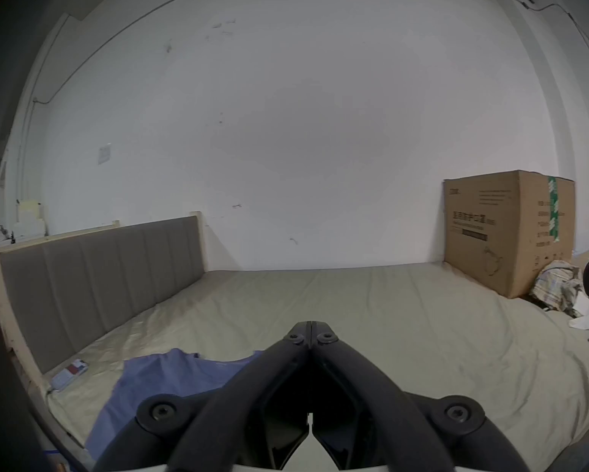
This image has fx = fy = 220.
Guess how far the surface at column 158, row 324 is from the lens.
about 25.0 in
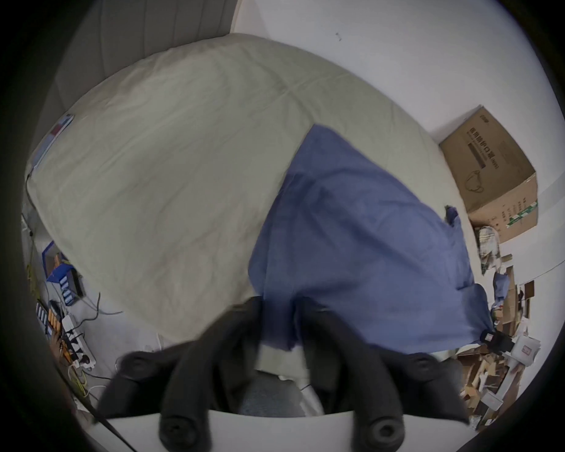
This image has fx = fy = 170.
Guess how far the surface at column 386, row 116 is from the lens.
about 18.6 in
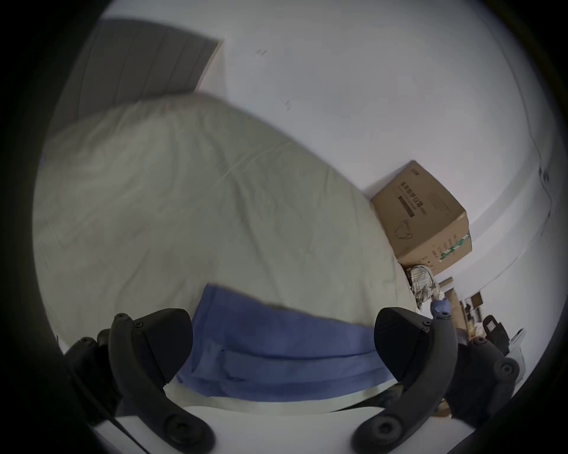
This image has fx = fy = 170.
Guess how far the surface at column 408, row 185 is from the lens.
about 36.7 in
